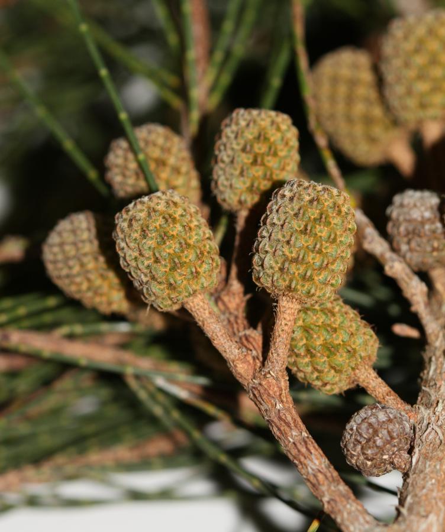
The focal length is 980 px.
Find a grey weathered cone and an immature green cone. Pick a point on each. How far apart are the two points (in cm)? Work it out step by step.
Grey weathered cone: at (377, 440), depth ~ 12.4 cm
Immature green cone: at (166, 249), depth ~ 12.3 cm
Gap across the image ~ 3.6 cm
Depth gap = 12.4 - 12.3 = 0.1 cm
Distance = sqrt(gap across the image**2 + depth gap**2) = sqrt(3.6**2 + 0.1**2) = 3.6 cm
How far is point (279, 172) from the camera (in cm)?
13.6
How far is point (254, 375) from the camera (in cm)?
12.8
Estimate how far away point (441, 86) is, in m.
0.17
